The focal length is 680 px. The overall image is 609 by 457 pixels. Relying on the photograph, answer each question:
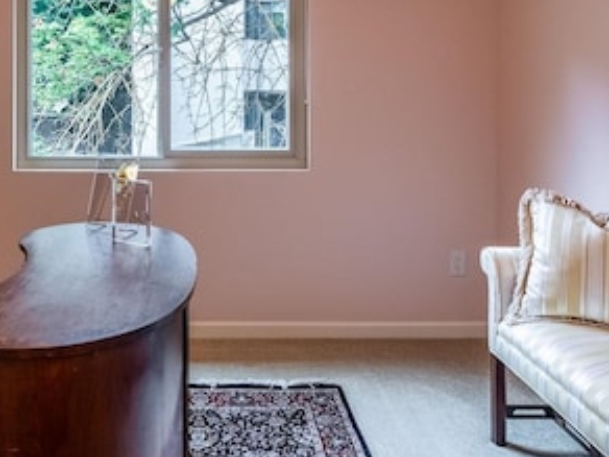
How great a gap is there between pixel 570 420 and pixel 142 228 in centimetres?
136

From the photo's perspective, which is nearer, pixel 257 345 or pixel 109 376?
pixel 109 376

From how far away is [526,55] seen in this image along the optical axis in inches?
133

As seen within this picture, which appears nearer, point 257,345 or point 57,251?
point 57,251

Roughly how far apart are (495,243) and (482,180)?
1.08ft

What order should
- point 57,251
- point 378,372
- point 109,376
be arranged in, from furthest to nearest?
point 378,372
point 57,251
point 109,376

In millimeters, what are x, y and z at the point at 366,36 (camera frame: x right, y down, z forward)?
(299, -979, 3470)

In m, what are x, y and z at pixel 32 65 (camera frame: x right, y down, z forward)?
(-1.41, -0.84, 3.25)

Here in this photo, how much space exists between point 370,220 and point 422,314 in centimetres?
56

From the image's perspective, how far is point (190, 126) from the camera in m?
3.47

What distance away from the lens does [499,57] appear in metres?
3.62

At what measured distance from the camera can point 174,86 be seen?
11.2ft

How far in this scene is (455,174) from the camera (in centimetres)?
367

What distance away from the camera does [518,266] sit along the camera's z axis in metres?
2.64

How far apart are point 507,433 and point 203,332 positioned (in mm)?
1474

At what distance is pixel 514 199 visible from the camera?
3.60 m

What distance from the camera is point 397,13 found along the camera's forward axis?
3483 millimetres

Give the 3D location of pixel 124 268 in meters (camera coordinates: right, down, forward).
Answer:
(-0.48, 0.10, 1.74)

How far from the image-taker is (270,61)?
3.51m

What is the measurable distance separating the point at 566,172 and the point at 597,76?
17.3 inches

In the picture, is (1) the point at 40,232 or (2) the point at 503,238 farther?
(2) the point at 503,238

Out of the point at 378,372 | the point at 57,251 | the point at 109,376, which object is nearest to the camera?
the point at 109,376

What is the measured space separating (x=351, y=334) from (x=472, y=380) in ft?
2.16
